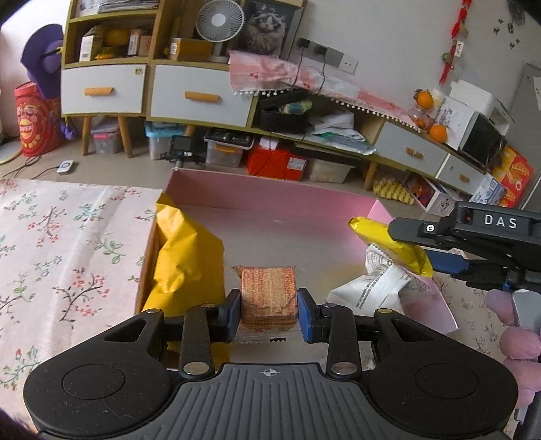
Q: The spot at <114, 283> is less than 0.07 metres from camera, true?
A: no
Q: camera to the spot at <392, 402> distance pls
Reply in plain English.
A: The camera is separated from the spot at <392, 402> by 0.044 metres.
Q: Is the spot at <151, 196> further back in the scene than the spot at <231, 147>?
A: no
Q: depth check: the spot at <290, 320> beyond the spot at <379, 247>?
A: no
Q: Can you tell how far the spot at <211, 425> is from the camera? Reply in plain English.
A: The z-distance from the camera to the spot at <211, 425> is 0.040 metres.
